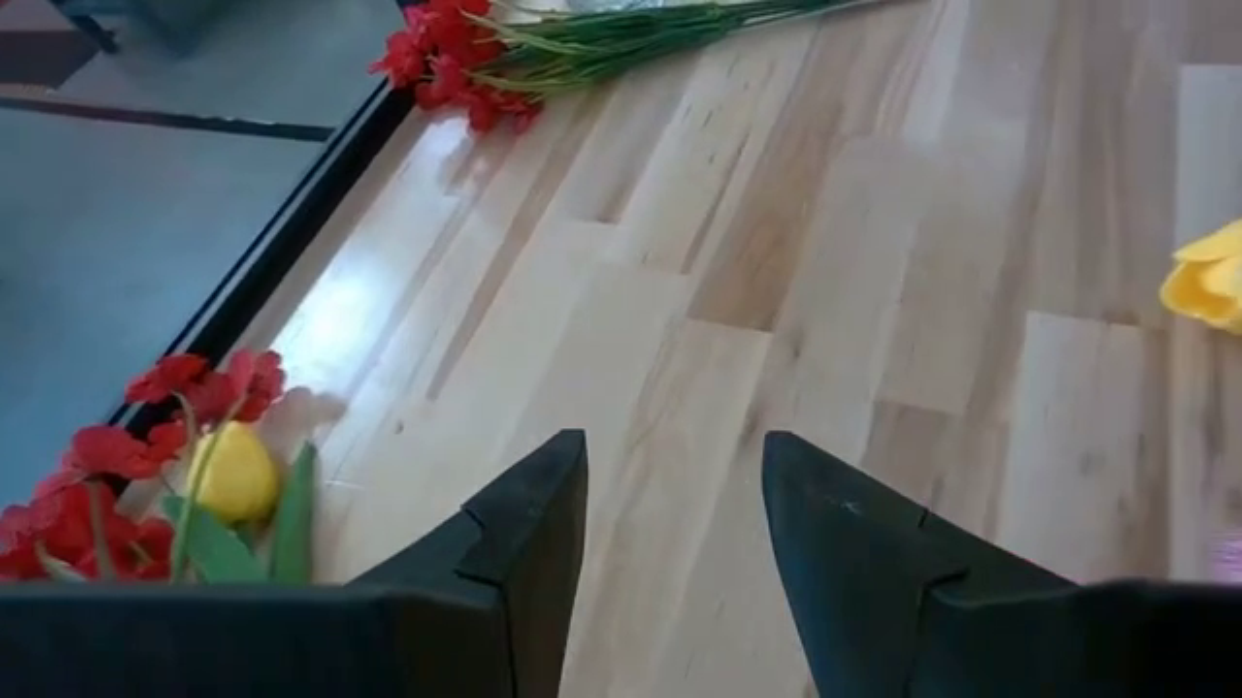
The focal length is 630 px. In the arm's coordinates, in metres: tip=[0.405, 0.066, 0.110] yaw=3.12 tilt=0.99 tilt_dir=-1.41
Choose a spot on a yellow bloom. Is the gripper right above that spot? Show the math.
Yellow bloom: pixel (1200, 291)
Spot straight below the gripper: (755, 615)
Offset right in the image ≈ 0.156 m
Offset up in the image ≈ 0.085 m
Image right, in the arm's axes = (cos(yaw), sin(yaw)) = (cos(3.12), sin(3.12)) = (-1.000, 0.022)
Image up, in the arm's axes = (-sin(yaw), cos(yaw)) = (-0.022, -1.000)
Move = offset right × image right + offset up × image up = 0.156 × (-1.000, 0.022) + 0.085 × (-0.022, -1.000) = (-0.158, -0.082) m
Target = tip + move = (0.405, 0.066) + (-0.158, -0.082) = (0.247, -0.016) m
Distance to move = √((-0.158)² + (-0.082)²) = 0.178 m
Lined up (within 0.02 m)? 0.178 ≥ 0.02, so no
